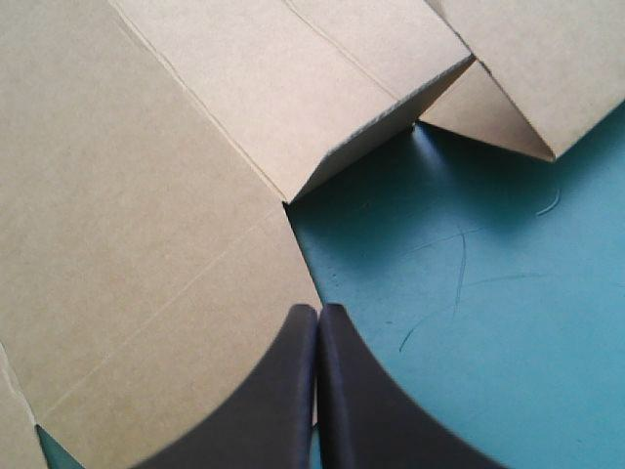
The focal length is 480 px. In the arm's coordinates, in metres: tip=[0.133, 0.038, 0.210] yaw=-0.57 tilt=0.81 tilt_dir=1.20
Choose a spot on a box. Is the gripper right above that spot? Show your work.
Box: pixel (146, 194)
Where the gripper would land: (365, 386)
Offset right in the image ≈ -0.131 m
Offset up in the image ≈ 0.111 m
Image right, in the arm's axes = (cos(yaw), sin(yaw)) = (cos(-0.57), sin(-0.57)) = (0.842, -0.540)
Image up, in the arm's axes = (-sin(yaw), cos(yaw)) = (0.540, 0.842)
Move = offset right × image right + offset up × image up = -0.131 × (0.842, -0.540) + 0.111 × (0.540, 0.842) = (-0.050, 0.164) m
New position = tip + move = (0.133, 0.038) + (-0.050, 0.164) = (0.083, 0.202) m
Length of the move = √((-0.050)² + 0.164²) = 0.171 m
Lined up (within 0.02 m)? 0.171 ≥ 0.02, so no
